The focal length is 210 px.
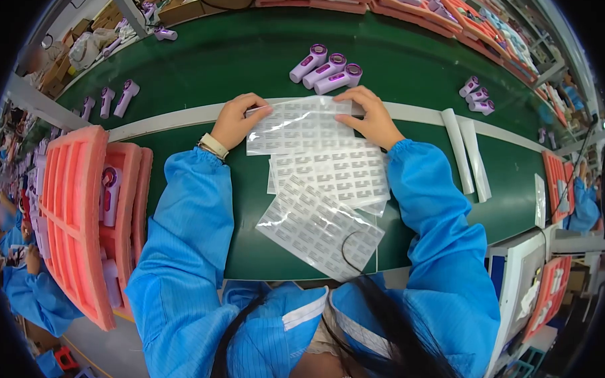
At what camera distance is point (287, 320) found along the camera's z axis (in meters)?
0.173

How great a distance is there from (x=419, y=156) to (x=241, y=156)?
0.303 m

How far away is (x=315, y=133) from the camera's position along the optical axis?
0.363 metres

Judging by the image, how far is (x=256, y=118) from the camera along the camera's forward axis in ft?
1.069

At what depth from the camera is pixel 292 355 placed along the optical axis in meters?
0.143

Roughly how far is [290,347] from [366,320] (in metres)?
0.087

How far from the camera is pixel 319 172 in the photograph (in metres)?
0.353

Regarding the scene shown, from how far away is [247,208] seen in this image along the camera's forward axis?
0.341 m

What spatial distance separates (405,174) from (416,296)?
7.19 inches

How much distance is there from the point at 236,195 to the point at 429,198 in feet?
1.060

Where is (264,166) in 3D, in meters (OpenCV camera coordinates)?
(-0.065, -0.039, 0.353)

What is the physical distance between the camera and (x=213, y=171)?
306 millimetres

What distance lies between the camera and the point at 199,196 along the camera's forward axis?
27.6 centimetres

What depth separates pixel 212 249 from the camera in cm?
29.9

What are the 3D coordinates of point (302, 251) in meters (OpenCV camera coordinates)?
(0.000, 0.104, 0.332)

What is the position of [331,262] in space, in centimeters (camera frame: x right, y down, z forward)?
(4.9, 12.4, 33.1)
